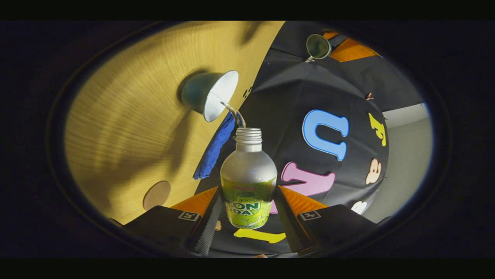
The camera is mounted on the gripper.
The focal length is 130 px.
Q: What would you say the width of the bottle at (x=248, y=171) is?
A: 55 mm.
